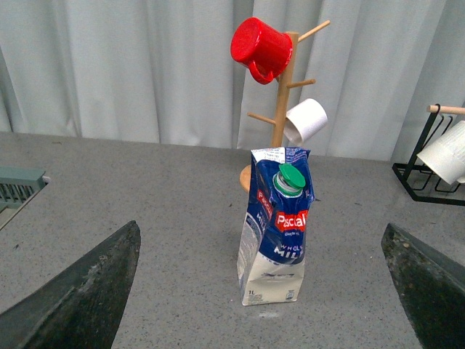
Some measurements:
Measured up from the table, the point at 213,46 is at 24 cm.
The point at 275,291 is 3 cm above the table.
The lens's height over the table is 35 cm.
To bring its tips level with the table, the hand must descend 28 cm.
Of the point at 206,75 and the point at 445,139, the point at 445,139 is lower.
